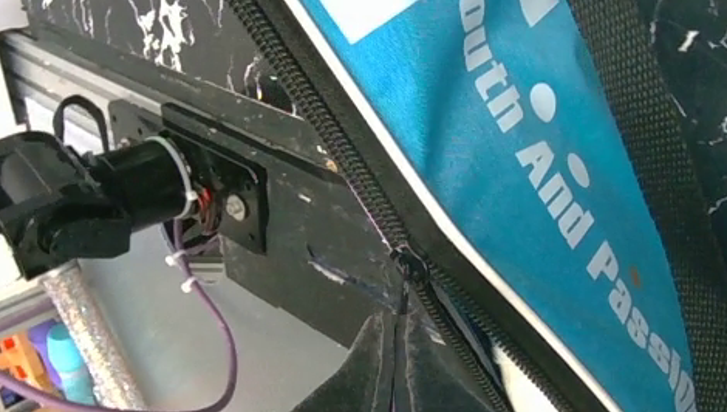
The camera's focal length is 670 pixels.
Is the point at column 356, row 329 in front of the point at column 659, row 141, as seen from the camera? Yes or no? no
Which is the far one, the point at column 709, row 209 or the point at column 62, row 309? the point at column 62, row 309
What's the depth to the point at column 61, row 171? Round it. 44 cm
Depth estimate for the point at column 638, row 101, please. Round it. 24 cm
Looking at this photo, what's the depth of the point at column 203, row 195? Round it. 51 cm
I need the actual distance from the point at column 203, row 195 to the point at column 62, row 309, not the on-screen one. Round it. 35 cm
